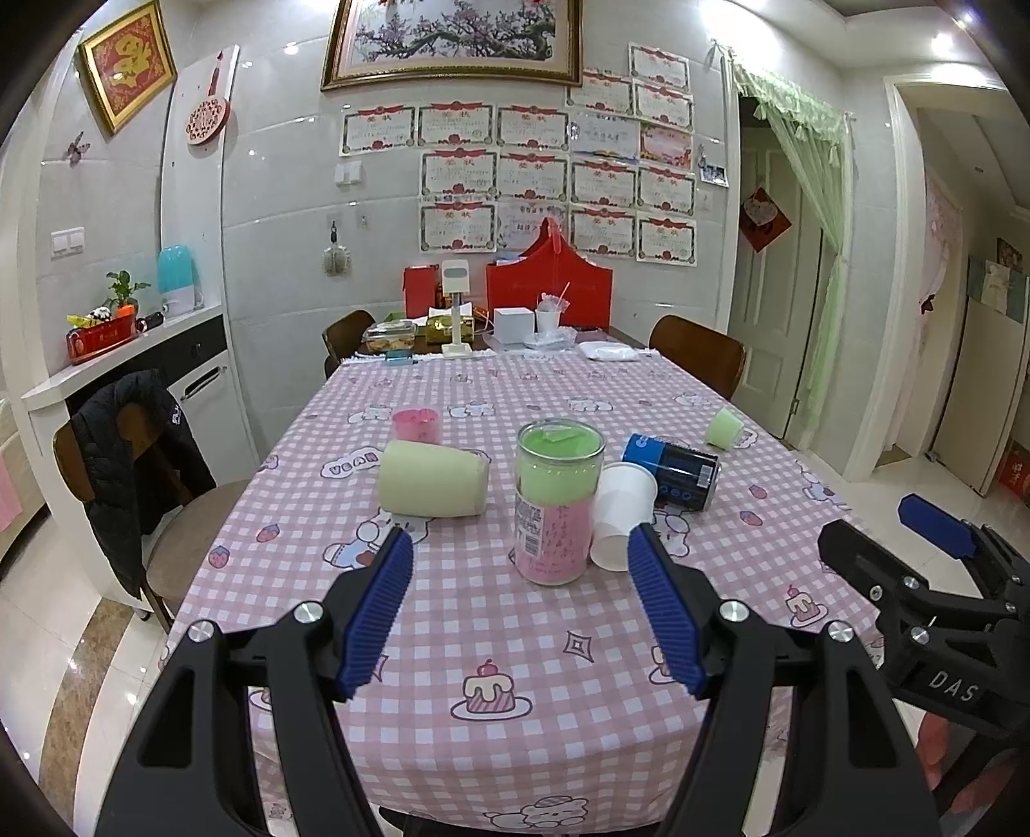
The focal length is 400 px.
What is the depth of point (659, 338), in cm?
122.5
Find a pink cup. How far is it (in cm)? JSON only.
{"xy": [420, 422], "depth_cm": 46.6}
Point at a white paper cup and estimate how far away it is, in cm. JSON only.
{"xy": [627, 489], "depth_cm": 36.1}
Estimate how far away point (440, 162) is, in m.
1.158
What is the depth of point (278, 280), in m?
1.237
